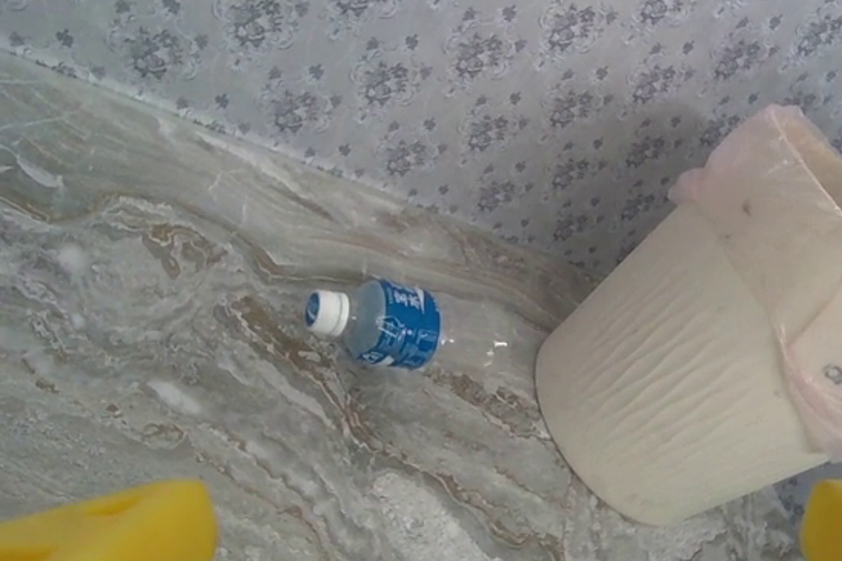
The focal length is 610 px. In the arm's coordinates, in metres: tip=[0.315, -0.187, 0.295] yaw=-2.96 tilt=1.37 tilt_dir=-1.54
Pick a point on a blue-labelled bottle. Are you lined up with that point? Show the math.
Blue-labelled bottle: at (392, 326)
Spot straight below the gripper: below the image
Error right in the image ~ 0.058 m
Error up in the image ~ 0.260 m
Image right, in the arm's axes = (cos(yaw), sin(yaw)) = (cos(-2.96), sin(-2.96)) = (-0.984, -0.181)
Image up, in the arm's axes = (-sin(yaw), cos(yaw)) = (0.181, -0.984)
Move = error right * image right + error up * image up = 0.058 * (-0.984, -0.181) + 0.260 * (0.181, -0.984) = (-0.010, -0.266) m
New position = tip + move = (0.315, -0.187) + (-0.010, -0.266) = (0.305, -0.453) m
Length of the move = sqrt((-0.010)**2 + (-0.266)**2) = 0.266 m
Lined up (within 0.02 m)? 0.266 >= 0.02, so no
